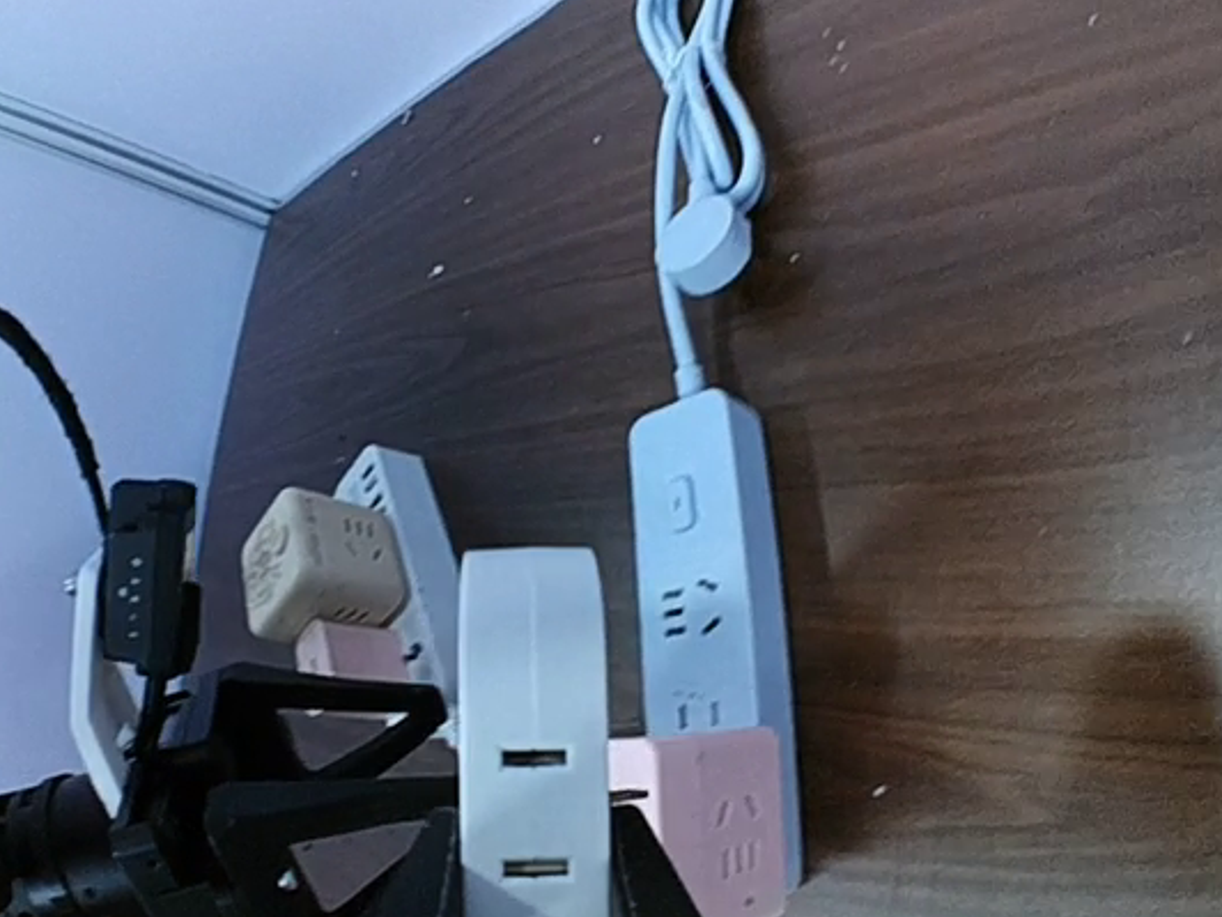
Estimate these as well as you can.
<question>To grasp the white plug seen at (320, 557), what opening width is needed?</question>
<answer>Around 7.5 centimetres.</answer>
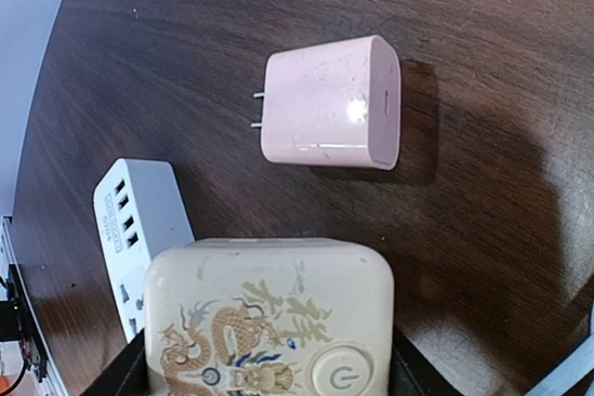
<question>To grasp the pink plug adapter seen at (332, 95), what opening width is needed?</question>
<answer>Around 4.0 centimetres.</answer>
